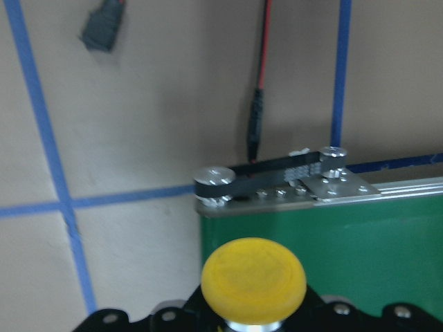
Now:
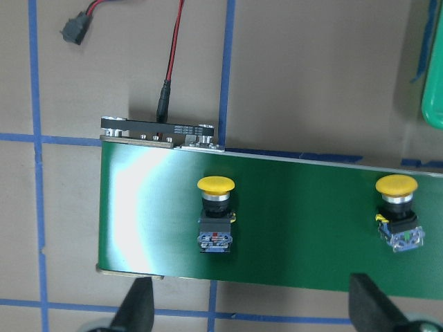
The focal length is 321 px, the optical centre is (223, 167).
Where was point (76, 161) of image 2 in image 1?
[132, 223]
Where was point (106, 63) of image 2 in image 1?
[159, 75]
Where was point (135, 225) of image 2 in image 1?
hidden
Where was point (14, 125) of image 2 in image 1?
[23, 192]
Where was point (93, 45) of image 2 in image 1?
[132, 48]
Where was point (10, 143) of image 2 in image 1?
[24, 218]
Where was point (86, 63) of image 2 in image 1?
[125, 80]
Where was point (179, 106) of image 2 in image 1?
[273, 123]
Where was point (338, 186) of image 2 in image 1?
out of view
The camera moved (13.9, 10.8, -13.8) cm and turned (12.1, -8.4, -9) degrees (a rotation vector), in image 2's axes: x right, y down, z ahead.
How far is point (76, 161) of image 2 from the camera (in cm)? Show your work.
Same point in image 1: (132, 223)
Lens distortion: small
With the camera's turn undone = (132, 223) rotated by (-12.1, 8.4, 9) degrees = (164, 281)
Disparity in y = 281 - 161 = 120 px
Pixels from centre = 281 - 167 = 114 px
Depth = (focal length * move down - pixels from centre * move ahead) / disparity = (321 * 10.8 - 114 * (-13.8)) / 120 = (3466.8 - (-1573.2)) / 120 = 5040 / 120 = 42.0 cm
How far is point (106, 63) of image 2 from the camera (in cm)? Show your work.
Same point in image 1: (159, 75)
Lens distortion: small
With the camera's turn undone = (159, 75) rotated by (-12.1, 8.4, 9) degrees = (217, 141)
Disparity in x = 217 - 106 = 111 px
Pixels from centre = 217 - 223 = -6 px
Depth = (focal length * move right - pixels from centre * move ahead) / disparity = (321 * 13.9 - (-6) * (-13.8)) / 111 = (4461.9 - 82.8) / 111 = 4379.1 / 111 = 39.5 cm
